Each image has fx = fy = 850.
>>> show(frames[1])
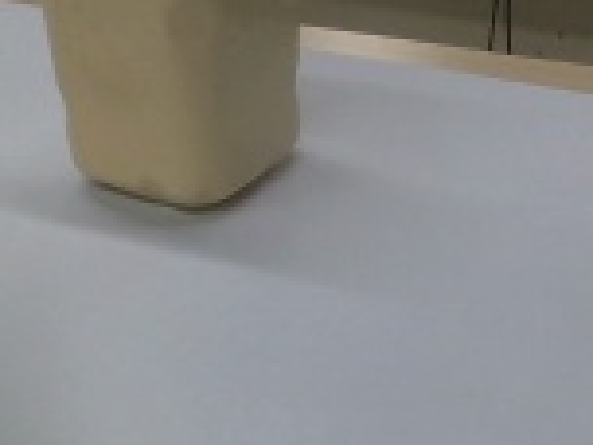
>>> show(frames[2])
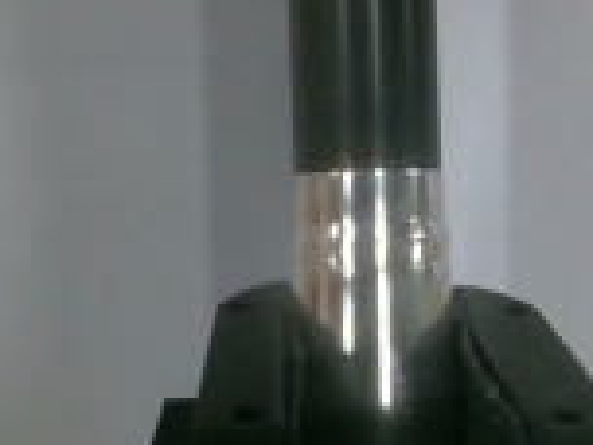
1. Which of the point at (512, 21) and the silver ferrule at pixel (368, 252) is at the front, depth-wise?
The silver ferrule at pixel (368, 252)
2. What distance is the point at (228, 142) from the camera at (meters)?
0.164 meters
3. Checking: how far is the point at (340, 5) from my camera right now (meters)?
0.084 meters
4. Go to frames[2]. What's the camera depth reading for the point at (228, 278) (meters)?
0.165 meters
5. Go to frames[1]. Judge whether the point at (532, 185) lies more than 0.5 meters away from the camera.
No
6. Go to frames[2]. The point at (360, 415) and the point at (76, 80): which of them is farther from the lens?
The point at (76, 80)
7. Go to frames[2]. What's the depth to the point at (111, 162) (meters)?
0.165 meters
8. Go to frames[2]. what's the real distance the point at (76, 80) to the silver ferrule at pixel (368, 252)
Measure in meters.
0.098 meters
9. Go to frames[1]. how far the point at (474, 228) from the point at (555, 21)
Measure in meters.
1.302 meters
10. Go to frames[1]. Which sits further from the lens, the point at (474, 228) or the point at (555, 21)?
The point at (555, 21)
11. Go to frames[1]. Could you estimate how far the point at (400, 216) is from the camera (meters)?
0.338 meters
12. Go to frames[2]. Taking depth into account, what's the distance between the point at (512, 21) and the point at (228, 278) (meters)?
0.072 meters
